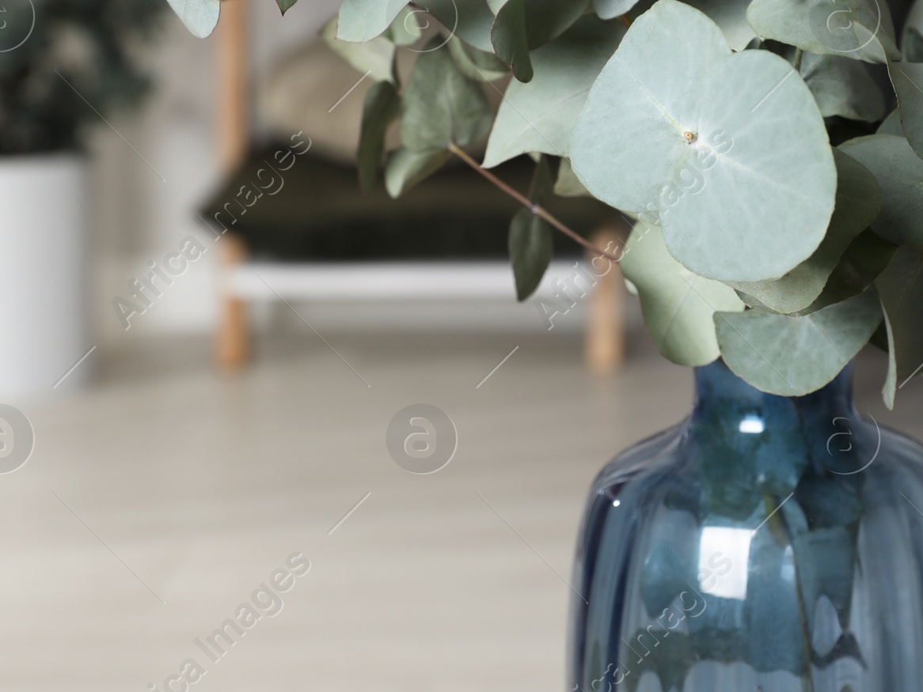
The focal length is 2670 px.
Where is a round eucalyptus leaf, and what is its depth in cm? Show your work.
Position in the image: (707, 147)
Endpoints: (617, 50), (807, 255)
Apparent size = √((807 − 617)² + (255 − 50)²) = 280 px
Physical size ≈ 9.9 cm
Depth = focal length × physical size ÷ apparent size = 2670 × 9.9 ÷ 280 = 94.4 cm
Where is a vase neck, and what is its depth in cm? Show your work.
Position in the image: (760, 401)
Endpoints: (696, 391), (851, 399)
Apparent size = √((851 − 696)² + (399 − 391)²) = 155 px
Physical size ≈ 6.3 cm
Depth = focal length × physical size ÷ apparent size = 2670 × 6.3 ÷ 155 = 108.5 cm
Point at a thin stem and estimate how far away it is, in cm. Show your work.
Position in the image: (529, 204)
Endpoints: (449, 147), (610, 259)
Apparent size = √((610 − 449)² + (259 − 147)²) = 196 px
Physical size ≈ 8.0 cm
Depth = focal length × physical size ÷ apparent size = 2670 × 8.0 ÷ 196 = 109.0 cm
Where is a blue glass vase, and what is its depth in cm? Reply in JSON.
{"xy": [781, 691], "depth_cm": 105.0}
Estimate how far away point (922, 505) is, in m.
1.078
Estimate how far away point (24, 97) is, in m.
4.014
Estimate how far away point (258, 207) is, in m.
3.760
